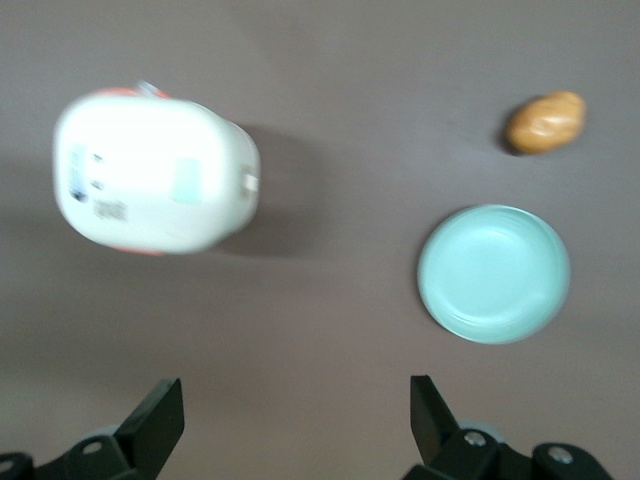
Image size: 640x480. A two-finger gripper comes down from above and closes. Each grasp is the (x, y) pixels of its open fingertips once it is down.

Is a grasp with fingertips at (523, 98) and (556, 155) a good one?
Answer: Yes

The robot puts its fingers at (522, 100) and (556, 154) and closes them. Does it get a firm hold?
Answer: Yes

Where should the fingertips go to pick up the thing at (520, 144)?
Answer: [[529, 95], [554, 155]]

